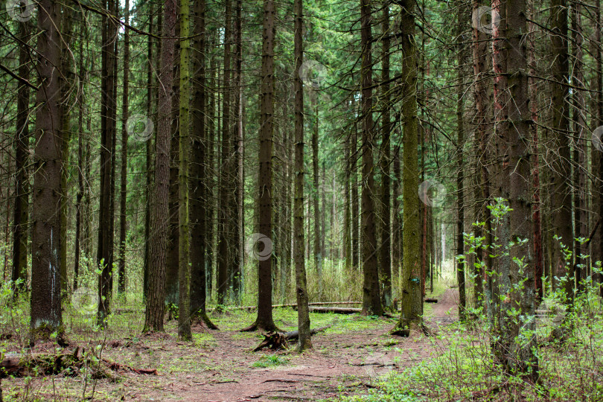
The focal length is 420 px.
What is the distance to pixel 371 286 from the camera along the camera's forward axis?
14.1m

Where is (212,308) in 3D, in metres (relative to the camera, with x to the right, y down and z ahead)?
(-3.38, 4.09, 15.89)

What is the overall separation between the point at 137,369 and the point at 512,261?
18.9 ft

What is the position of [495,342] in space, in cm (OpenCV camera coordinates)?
(224, 163, 484)

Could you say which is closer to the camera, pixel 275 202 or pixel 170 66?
pixel 170 66

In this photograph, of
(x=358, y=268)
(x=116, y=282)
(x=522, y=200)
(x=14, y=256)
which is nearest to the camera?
(x=522, y=200)

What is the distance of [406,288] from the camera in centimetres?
988

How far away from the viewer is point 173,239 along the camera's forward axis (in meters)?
12.7

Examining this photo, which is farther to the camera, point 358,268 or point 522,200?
point 358,268

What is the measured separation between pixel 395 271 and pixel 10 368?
1917cm

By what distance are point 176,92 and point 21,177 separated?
5.04 m

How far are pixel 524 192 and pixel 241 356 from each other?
6199 millimetres

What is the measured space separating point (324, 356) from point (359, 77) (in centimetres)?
1172

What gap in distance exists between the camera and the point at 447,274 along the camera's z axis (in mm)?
48125

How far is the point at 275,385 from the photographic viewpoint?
6230mm

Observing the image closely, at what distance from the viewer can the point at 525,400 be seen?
4.55 m

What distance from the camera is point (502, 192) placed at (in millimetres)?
5992

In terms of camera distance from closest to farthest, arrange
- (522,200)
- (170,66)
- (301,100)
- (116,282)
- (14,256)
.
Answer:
(522,200)
(301,100)
(170,66)
(14,256)
(116,282)

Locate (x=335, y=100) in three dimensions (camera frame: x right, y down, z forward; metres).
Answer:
(1.71, -5.06, 21.14)

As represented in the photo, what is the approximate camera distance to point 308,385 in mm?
6195

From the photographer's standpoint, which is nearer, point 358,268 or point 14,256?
point 14,256

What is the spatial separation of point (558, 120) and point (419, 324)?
211 inches

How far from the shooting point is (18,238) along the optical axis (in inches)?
499
